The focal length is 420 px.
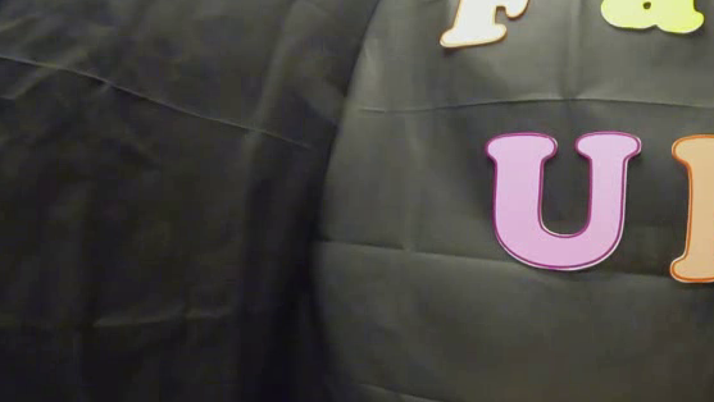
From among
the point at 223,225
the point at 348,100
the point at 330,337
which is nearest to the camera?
the point at 223,225

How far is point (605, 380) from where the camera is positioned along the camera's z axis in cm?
55.8

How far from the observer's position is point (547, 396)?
621mm

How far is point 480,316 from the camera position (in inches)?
28.85

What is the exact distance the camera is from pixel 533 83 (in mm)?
781

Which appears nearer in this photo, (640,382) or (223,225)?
(640,382)

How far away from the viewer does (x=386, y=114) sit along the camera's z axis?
40.20 inches

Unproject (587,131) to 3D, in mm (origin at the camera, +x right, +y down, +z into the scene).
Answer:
(430, -164, 679)

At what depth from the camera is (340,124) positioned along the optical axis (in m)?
1.090

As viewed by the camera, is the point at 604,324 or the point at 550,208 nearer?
the point at 604,324

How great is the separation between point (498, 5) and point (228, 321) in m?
1.027

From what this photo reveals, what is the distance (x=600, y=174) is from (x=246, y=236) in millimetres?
698

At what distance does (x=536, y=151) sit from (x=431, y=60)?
1.413ft

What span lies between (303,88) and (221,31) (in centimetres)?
28.8

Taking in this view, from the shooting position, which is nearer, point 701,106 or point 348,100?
point 701,106

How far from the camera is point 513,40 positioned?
845 millimetres

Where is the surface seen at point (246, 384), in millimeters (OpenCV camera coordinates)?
(-254, 386, 721)

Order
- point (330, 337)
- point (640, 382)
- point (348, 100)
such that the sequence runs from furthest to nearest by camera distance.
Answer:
point (348, 100) → point (330, 337) → point (640, 382)

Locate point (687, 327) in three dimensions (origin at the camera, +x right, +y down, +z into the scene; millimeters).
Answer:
(536, 245, 481)

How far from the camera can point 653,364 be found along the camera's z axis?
509mm

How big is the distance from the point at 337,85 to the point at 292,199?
1.263 feet

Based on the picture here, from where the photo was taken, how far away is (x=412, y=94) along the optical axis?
3.249 feet

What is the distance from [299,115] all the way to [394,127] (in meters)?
0.236
